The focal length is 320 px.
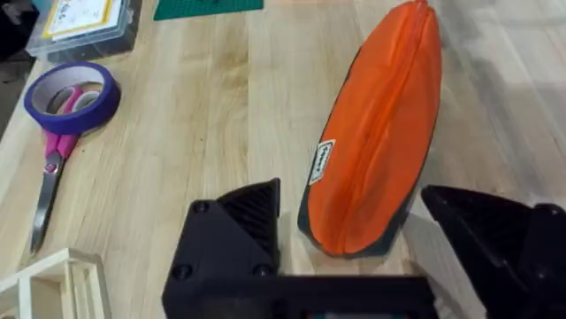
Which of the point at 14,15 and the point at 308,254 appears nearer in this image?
the point at 308,254

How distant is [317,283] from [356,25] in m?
0.362

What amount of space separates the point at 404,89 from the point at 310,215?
4.26 inches

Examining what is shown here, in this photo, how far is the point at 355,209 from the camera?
204 millimetres

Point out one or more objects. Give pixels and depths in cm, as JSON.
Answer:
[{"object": "bag", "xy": [379, 134], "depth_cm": 20.5}]

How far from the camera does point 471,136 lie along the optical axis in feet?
0.969

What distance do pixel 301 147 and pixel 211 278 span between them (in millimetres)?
222

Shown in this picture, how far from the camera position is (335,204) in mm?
204

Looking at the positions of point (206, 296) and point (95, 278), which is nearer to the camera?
point (206, 296)

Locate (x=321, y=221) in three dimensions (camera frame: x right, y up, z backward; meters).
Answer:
(0.027, -0.039, -0.215)

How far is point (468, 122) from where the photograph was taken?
30.3 cm

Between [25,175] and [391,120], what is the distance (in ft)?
1.312

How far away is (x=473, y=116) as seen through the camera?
305 millimetres

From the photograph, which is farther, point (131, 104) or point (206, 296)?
point (131, 104)

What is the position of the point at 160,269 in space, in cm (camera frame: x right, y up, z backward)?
(-10.7, -9.5, -28.7)

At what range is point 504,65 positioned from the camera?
1.069 feet

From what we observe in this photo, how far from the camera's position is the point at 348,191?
0.660 feet

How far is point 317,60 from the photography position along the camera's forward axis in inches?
14.67
